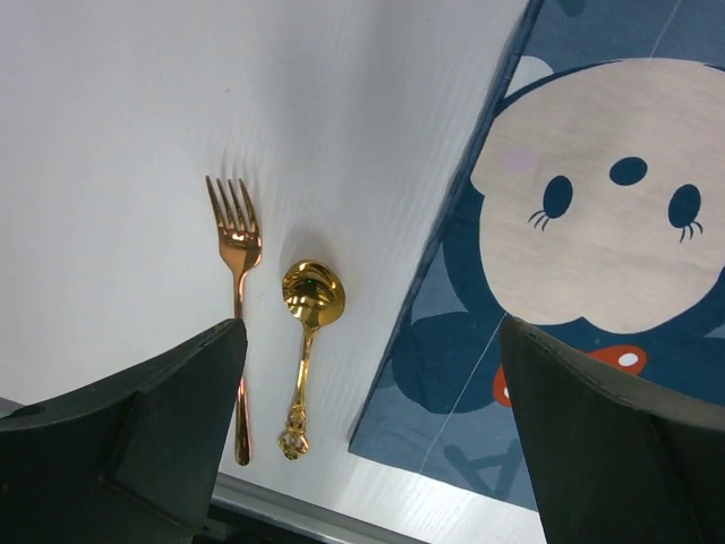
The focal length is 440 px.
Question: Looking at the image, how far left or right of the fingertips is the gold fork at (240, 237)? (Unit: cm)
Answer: Best guess: 7.0 cm to the left.

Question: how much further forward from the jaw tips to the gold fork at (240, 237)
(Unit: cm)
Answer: About 8.4 cm along the axis.

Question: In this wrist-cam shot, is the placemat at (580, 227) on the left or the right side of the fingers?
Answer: Right, judging by the image.

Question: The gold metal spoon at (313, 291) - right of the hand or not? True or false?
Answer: False.

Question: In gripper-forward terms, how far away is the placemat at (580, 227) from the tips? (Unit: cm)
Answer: I'd say 7.0 cm.

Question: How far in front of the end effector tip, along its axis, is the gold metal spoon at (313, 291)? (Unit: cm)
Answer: 6.0 cm from the fingertips.

